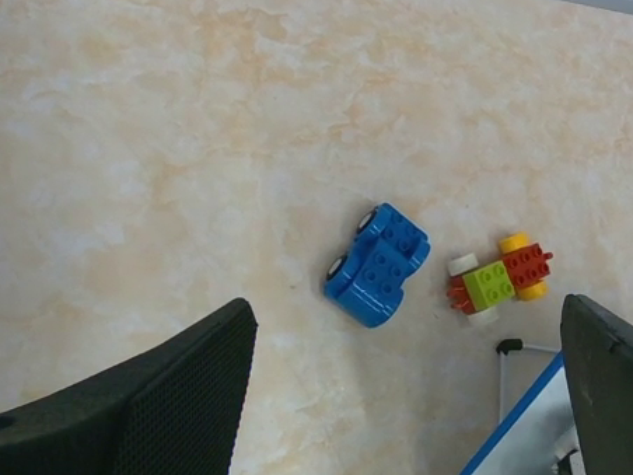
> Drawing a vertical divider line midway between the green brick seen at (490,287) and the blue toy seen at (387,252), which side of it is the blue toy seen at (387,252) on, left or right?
left
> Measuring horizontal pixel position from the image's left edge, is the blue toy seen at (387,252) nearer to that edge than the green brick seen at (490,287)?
yes
